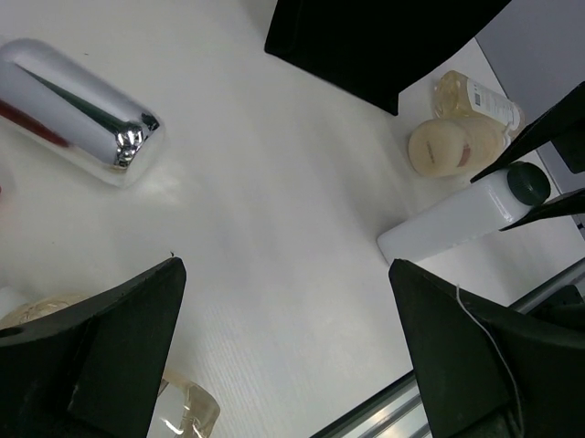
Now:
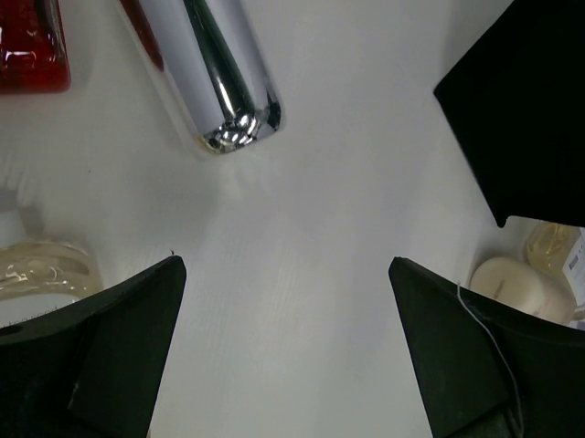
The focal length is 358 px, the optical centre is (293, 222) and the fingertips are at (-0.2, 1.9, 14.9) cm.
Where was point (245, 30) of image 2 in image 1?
[90, 80]
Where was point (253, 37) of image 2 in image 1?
[99, 82]
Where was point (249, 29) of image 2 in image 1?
[92, 79]
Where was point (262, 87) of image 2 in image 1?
[127, 107]
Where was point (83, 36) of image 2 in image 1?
out of view
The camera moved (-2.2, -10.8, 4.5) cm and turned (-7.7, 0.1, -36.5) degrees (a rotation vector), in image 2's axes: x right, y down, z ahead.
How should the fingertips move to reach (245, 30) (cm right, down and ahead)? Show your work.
Match in image 1: (90, 80)
Lens distortion: small
Without the rotation = (90, 80) rotated by (7.7, -0.1, 36.5) degrees = (222, -81)
Parallax in y = -81 - 30 = -111 px
Pixels from centre = -81 - 222 = -303 px
Depth = (focal length × move down - pixels from centre × move ahead) / parallax = (358 × (-10.8) - (-303) × 4.5) / (-111) = (-3866.4 - (-1363.5)) / (-111) = -2502.9 / (-111) = 22.5 cm
Right of the camera ≈ -3.1 cm
Down from the camera ≈ -12.2 cm
From the fingertips = (right, down, depth) - fingertips = (-3.1, -12.2, 22.5) - (-0.2, 1.9, 14.9) = (-2.9, -14.1, 7.6) cm
Would closing now pinch that exact spot? no
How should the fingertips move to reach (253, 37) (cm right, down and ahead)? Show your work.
Match in image 1: (99, 82)
Lens distortion: small
Without the rotation = (99, 82) rotated by (7.7, -0.1, 36.5) degrees = (229, -73)
Parallax in y = -73 - 37 = -110 px
Pixels from centre = -73 - 222 = -295 px
Depth = (focal length × move down - pixels from centre × move ahead) / parallax = (358 × (-10.8) - (-295) × 4.5) / (-110) = (-3866.4 - (-1327.5)) / (-110) = -2538.9 / (-110) = 23.1 cm
Right of the camera ≈ -2.6 cm
Down from the camera ≈ -12.1 cm
From the fingertips = (right, down, depth) - fingertips = (-2.6, -12.1, 23.1) - (-0.2, 1.9, 14.9) = (-2.4, -14.0, 8.2) cm
Would closing now pinch that exact spot? no
